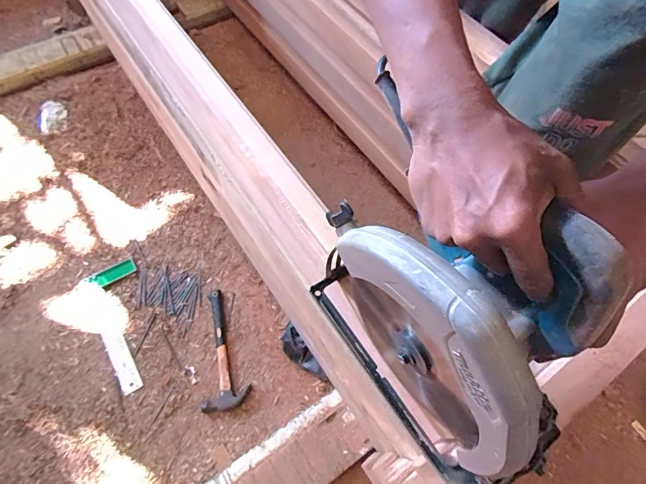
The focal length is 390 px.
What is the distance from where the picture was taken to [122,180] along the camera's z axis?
1150 mm

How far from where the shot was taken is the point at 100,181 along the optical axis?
3.751 ft

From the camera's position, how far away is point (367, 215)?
1.12 m

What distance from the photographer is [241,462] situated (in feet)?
2.53

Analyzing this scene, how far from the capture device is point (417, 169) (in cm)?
27.1

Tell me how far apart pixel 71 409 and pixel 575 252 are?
0.99 m

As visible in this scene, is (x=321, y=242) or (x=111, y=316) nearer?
(x=321, y=242)

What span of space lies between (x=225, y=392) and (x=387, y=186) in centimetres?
70.2

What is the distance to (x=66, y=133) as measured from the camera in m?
1.22

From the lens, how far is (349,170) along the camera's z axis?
1.18 m

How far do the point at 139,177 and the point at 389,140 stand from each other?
2.393 feet

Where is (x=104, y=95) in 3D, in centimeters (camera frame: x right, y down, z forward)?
(-71.3, -47.8, 127.9)

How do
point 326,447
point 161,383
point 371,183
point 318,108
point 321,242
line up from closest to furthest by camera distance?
1. point 321,242
2. point 326,447
3. point 161,383
4. point 371,183
5. point 318,108

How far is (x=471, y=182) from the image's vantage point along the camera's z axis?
23.4cm

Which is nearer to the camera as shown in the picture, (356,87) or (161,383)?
(161,383)

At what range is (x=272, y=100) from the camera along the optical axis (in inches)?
52.85

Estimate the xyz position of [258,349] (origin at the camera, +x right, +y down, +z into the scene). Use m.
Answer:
(-0.149, 0.252, 0.918)

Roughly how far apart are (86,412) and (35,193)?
0.66 m

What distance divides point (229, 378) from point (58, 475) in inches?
14.68

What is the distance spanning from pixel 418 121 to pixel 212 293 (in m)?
0.82

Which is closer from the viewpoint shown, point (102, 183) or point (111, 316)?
point (111, 316)

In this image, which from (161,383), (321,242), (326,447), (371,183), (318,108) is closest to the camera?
(321,242)

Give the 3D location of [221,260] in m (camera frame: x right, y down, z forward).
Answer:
(-0.264, 0.047, 1.024)
